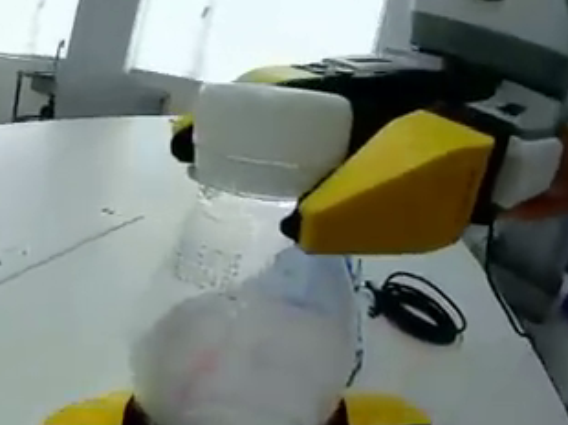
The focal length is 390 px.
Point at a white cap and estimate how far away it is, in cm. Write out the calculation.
Pixel: (259, 119)
Edges: (193, 132), (344, 151)
Size in the image = √((344 − 193)² + (151 − 132)²) = 152 px
Physical size ≈ 3.0 cm
Distance from the camera = focal length × physical size / size in the image = 390 × 3.0 / 152 = 7.7 cm
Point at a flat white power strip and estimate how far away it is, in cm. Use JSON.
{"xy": [33, 250], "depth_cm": 35.6}
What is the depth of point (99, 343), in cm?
26.1
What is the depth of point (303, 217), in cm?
6.6
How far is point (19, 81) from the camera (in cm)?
254.4
